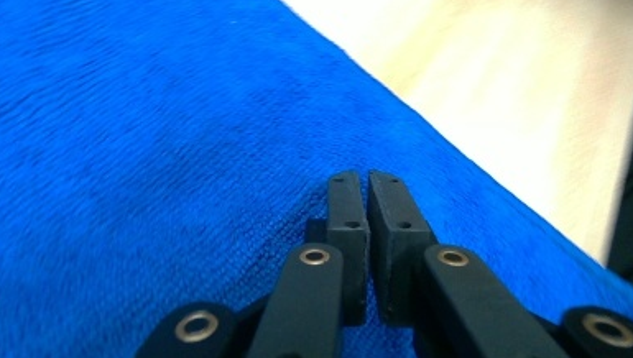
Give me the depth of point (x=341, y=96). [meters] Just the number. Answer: 0.142
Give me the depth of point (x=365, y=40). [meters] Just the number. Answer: 0.161
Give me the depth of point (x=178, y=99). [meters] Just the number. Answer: 0.116
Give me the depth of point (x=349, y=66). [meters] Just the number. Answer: 0.148
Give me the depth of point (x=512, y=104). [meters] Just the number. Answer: 0.164
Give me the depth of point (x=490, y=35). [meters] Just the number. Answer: 0.181
